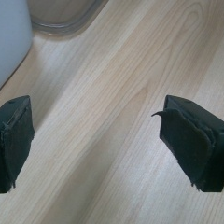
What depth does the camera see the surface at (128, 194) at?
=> 14.8 centimeters
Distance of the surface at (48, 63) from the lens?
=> 17.2 centimeters
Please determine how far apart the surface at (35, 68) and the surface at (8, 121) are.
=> 11.1 centimeters
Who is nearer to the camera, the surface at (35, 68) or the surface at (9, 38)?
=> the surface at (9, 38)
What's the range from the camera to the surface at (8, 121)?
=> 7.0 centimeters
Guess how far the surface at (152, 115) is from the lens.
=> 17.2 centimeters
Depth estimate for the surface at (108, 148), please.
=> 15.6 centimeters
